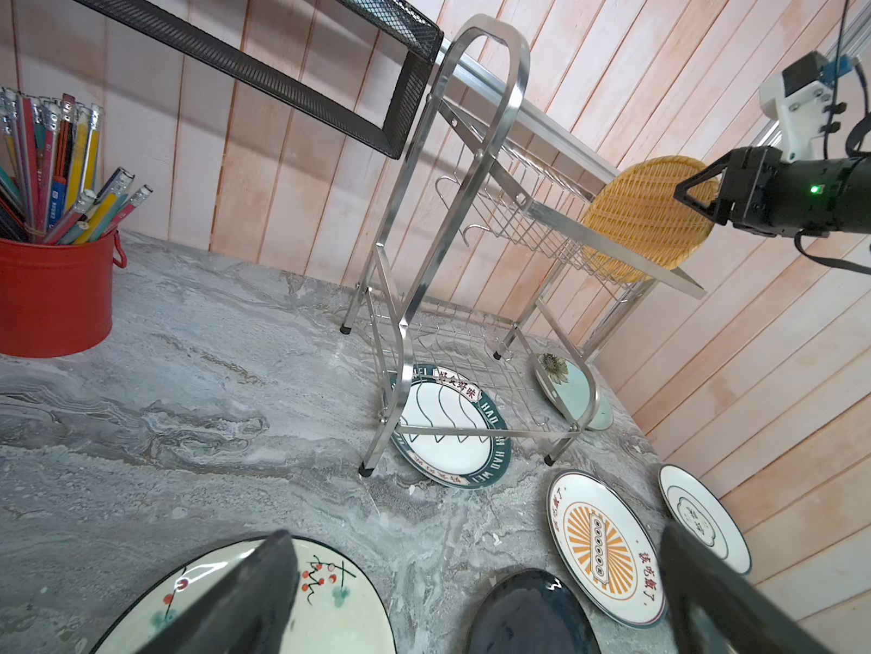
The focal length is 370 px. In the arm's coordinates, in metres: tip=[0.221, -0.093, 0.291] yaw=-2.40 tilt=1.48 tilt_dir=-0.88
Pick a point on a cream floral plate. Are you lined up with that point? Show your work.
Cream floral plate: at (336, 600)
Where the gripper would land if lowered vertically: below the picture
Error right in the picture ≈ 0.015 m
Error up in the picture ≈ 0.102 m
Picture right, in the arm's axes = (cos(yaw), sin(yaw)) = (cos(-2.40), sin(-2.40)) = (-0.737, -0.675)
Picture up, in the arm's axes = (-sin(yaw), cos(yaw)) = (0.675, -0.737)
Move = error right · picture right + error up · picture up = 0.015 · (-0.737, -0.675) + 0.102 · (0.675, -0.737) = (0.058, -0.085) m
New position = tip + move = (0.221, -0.093) + (0.058, -0.085) = (0.279, -0.178) m
Distance to move = √(0.058² + (-0.085)²) = 0.103 m
Lined up (within 0.02 m)? 0.103 ≥ 0.02, so no
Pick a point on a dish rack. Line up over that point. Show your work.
Dish rack: at (525, 200)
Where the gripper would land if lowered vertically: below the picture
Error right in the picture ≈ 0.022 m
Error up in the picture ≈ 0.224 m
Picture right, in the arm's axes = (cos(yaw), sin(yaw)) = (cos(-2.40), sin(-2.40)) = (-0.737, -0.675)
Picture up, in the arm's axes = (-sin(yaw), cos(yaw)) = (0.675, -0.737)
Move = error right · picture right + error up · picture up = 0.022 · (-0.737, -0.675) + 0.224 · (0.675, -0.737) = (0.135, -0.180) m
New position = tip + move = (0.221, -0.093) + (0.135, -0.180) = (0.356, -0.273) m
Distance to move = √(0.135² + (-0.180)²) = 0.225 m
Already lined up (within 0.02 m)? 0.225 ≥ 0.02, so no
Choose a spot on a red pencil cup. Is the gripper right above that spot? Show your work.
Red pencil cup: at (60, 321)
Where the gripper would land if lowered vertically: below the picture
Error right in the picture ≈ -0.291 m
Error up in the picture ≈ 0.236 m
Picture right, in the arm's axes = (cos(yaw), sin(yaw)) = (cos(-2.40), sin(-2.40)) = (-0.737, -0.675)
Picture up, in the arm's axes = (-sin(yaw), cos(yaw)) = (0.675, -0.737)
Move = error right · picture right + error up · picture up = -0.291 · (-0.737, -0.675) + 0.236 · (0.675, -0.737) = (0.374, 0.022) m
New position = tip + move = (0.221, -0.093) + (0.374, 0.022) = (0.595, -0.071) m
Distance to move = √(0.374² + 0.022²) = 0.375 m
Lined up (within 0.02 m)? 0.375 ≥ 0.02, so no
